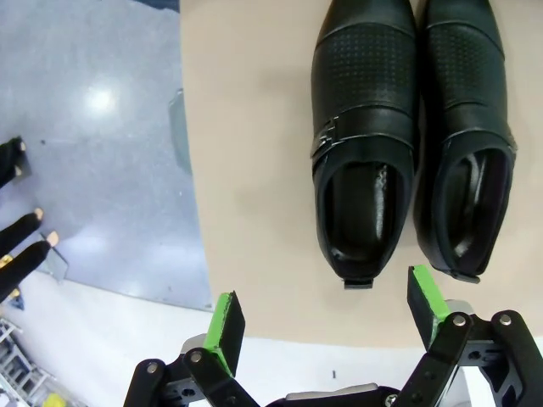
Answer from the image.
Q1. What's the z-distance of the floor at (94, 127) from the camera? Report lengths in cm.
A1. 136.9

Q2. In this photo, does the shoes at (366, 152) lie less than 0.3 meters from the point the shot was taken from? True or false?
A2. true

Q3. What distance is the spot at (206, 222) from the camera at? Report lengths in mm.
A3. 354

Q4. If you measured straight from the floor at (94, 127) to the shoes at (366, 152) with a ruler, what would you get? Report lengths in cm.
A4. 158.0

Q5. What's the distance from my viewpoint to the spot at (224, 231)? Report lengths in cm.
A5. 35.3

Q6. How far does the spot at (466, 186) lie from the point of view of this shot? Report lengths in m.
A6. 0.231

